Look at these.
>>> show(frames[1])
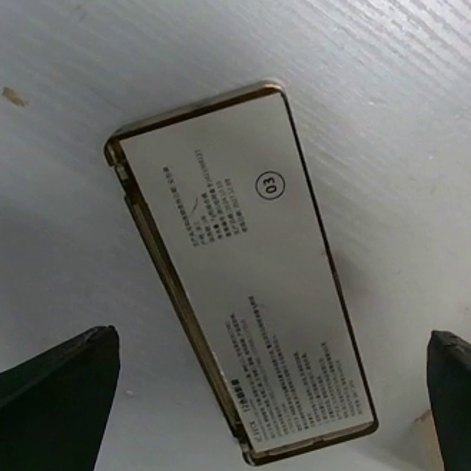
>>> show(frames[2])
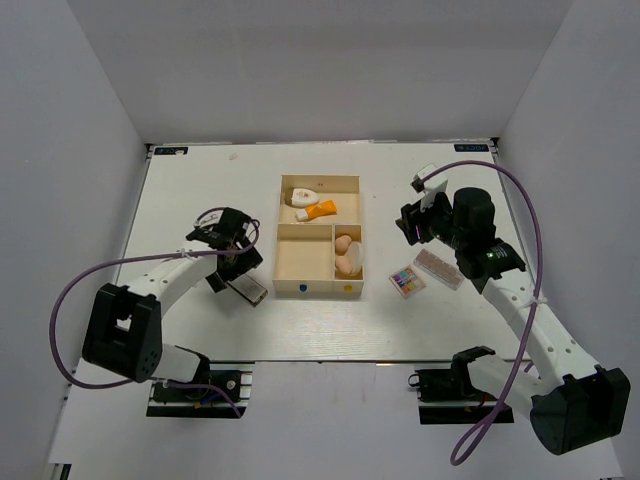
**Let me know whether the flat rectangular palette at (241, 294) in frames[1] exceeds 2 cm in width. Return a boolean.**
True

